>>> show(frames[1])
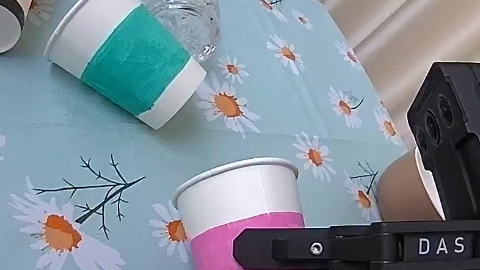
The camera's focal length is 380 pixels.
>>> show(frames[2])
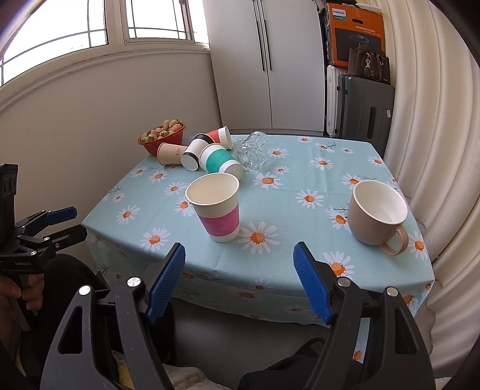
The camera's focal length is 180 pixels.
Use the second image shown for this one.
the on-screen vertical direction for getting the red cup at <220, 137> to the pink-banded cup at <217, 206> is down
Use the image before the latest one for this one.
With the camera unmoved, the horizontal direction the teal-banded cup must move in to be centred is right.
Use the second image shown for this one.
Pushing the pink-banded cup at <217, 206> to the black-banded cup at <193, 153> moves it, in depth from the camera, farther
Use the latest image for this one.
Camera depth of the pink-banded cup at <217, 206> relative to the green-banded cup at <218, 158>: closer.
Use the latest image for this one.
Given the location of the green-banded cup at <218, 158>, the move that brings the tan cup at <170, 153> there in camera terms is 15.0 cm right, 4.2 cm down and 10.0 cm back.
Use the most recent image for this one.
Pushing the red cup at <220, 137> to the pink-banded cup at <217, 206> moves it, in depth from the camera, closer
